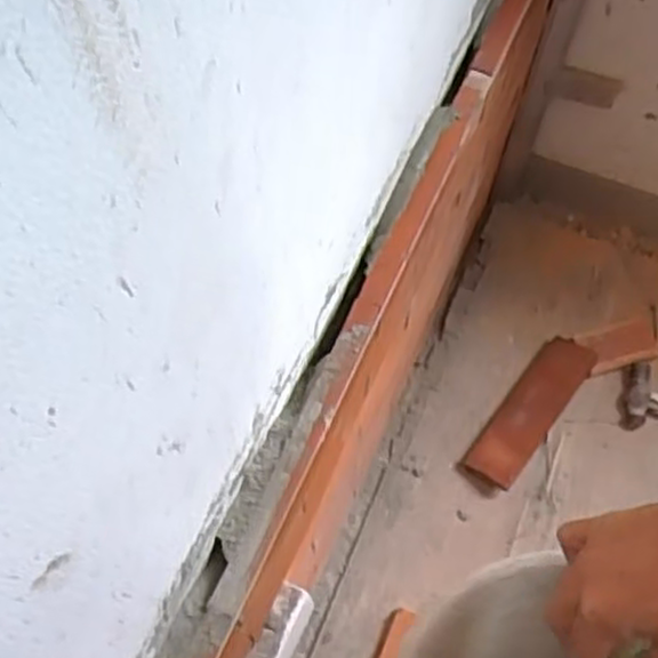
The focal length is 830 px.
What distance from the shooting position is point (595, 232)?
127.4 centimetres

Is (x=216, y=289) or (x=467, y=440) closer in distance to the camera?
(x=216, y=289)

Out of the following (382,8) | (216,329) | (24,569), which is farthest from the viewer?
(382,8)

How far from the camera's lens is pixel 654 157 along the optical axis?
1138 millimetres

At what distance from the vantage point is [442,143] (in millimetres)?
660

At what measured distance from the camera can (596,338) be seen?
1.198 m

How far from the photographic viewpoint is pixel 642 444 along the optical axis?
3.708 feet

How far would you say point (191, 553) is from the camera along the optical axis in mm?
498

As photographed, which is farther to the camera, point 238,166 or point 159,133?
point 238,166

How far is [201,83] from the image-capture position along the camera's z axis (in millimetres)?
261

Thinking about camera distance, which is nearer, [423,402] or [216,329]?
[216,329]

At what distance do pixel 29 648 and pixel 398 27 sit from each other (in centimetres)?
36.5

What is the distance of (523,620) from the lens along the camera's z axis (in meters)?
0.576

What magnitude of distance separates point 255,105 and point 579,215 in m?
1.042

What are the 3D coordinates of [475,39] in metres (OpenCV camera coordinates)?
(0.125, -0.247, 0.720)

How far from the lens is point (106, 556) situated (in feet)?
1.144

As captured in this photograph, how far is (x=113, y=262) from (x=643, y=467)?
3.328ft

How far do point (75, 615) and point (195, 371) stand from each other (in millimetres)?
113

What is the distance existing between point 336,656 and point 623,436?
1.566 ft

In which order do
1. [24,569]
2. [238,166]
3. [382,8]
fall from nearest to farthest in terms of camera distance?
[24,569] < [238,166] < [382,8]

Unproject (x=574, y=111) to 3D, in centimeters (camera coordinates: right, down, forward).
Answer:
(32.2, -28.6, 111.6)

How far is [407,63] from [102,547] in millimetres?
344

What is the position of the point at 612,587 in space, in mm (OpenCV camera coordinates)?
(156, 142, 462)
